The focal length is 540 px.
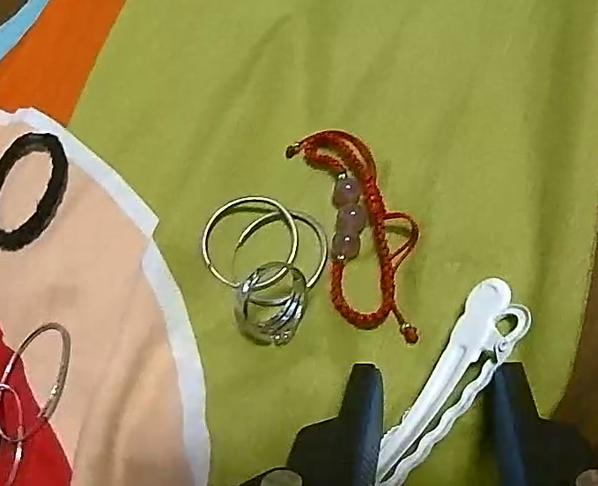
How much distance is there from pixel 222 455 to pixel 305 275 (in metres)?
0.052

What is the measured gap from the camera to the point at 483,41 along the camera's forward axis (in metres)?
0.149

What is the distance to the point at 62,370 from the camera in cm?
15.4

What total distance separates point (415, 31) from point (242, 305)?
0.101 meters

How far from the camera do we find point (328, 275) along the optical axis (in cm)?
14.0

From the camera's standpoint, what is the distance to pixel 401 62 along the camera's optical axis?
0.163 meters

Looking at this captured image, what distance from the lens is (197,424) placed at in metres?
0.122

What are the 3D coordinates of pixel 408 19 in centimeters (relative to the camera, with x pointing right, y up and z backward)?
(3.3, 7.4, -16.6)

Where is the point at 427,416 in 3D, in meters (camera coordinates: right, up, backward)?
(0.025, -0.035, -0.103)

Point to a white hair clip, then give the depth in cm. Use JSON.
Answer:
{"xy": [461, 379], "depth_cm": 10.8}

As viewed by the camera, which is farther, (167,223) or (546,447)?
(167,223)

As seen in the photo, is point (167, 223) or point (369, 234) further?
point (167, 223)

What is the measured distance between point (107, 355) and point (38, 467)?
41 mm

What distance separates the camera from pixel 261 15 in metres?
0.200

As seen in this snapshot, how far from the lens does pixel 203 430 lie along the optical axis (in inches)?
4.73

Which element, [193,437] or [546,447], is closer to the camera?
[546,447]

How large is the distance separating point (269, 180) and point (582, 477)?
122mm

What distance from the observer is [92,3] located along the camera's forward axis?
10.29 inches
